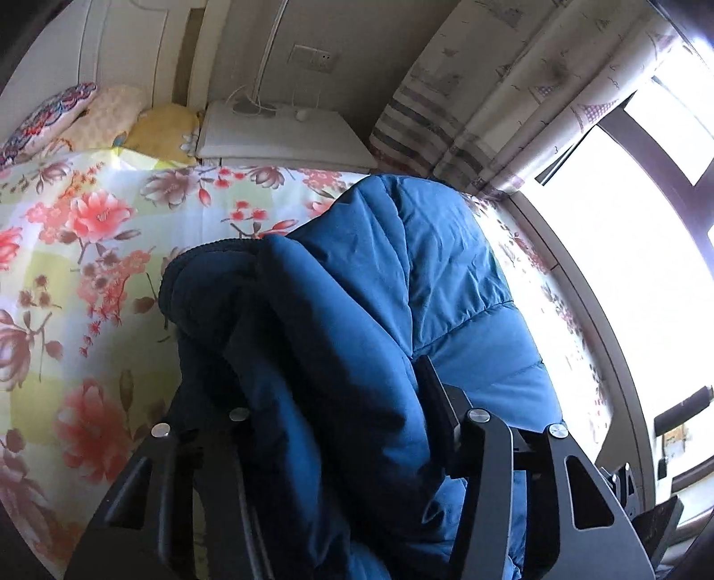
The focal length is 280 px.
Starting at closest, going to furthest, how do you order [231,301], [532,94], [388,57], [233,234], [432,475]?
[432,475] < [231,301] < [233,234] < [532,94] < [388,57]

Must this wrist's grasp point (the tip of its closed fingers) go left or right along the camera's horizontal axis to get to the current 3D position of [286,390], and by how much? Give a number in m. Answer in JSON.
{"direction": "left", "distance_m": 0.023}

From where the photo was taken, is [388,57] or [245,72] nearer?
[245,72]

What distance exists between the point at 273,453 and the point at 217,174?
33.4 centimetres

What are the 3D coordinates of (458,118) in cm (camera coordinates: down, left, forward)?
(-53.9, -30.6, 68.0)

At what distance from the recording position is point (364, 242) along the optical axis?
129mm

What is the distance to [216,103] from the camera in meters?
0.674

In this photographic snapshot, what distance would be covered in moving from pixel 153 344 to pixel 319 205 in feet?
0.800

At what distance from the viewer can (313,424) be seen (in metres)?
0.082

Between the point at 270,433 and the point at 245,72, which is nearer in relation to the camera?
the point at 270,433

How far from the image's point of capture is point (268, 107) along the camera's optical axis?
74.8cm

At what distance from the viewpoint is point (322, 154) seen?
2.283 feet

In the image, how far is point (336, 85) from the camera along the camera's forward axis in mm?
821

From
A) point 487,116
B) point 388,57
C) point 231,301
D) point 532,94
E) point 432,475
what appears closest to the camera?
point 432,475

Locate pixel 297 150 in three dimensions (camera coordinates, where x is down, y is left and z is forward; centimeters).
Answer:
(-39.1, 16.6, 66.2)

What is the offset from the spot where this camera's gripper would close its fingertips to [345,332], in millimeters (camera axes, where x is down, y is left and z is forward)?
(-23, 4, -46)

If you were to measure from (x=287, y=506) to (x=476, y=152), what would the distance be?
82.9cm

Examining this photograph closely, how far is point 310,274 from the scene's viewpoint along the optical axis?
9.0cm

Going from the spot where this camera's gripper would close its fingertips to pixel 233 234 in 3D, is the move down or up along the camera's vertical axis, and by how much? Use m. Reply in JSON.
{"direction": "up", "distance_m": 0.095}

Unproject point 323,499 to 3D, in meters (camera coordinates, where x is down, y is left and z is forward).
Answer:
(0.065, 0.011, 0.069)

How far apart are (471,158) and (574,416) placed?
0.686 m

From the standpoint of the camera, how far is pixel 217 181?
284 millimetres

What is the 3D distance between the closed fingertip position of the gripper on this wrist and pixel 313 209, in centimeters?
23.9

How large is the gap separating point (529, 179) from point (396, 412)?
2.267 feet

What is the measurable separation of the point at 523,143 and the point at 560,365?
0.470 m

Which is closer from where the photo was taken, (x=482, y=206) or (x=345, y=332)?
(x=345, y=332)

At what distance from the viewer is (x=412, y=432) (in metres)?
0.075
